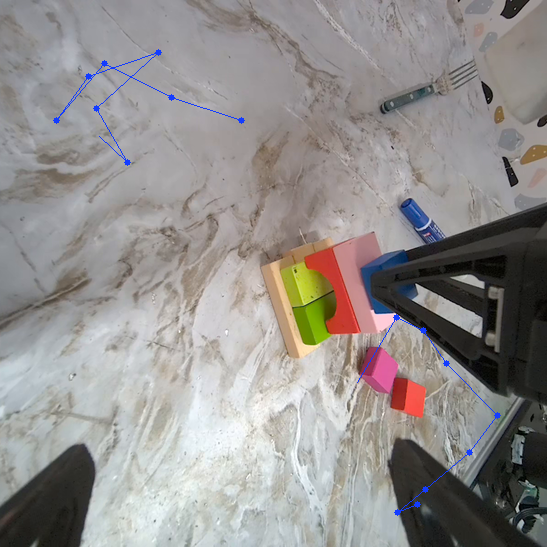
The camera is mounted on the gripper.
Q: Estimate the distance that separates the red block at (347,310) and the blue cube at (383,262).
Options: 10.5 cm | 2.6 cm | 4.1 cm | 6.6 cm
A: 4.1 cm
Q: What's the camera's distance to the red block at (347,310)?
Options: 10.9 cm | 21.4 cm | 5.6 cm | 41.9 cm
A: 21.4 cm
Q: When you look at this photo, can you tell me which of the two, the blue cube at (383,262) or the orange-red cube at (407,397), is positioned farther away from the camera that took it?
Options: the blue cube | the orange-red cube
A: the orange-red cube
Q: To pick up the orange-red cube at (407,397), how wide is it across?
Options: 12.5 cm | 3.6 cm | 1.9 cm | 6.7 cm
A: 3.6 cm
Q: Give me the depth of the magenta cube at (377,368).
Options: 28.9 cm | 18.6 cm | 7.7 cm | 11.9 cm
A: 28.9 cm
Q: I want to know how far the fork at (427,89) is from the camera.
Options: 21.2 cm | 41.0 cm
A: 41.0 cm
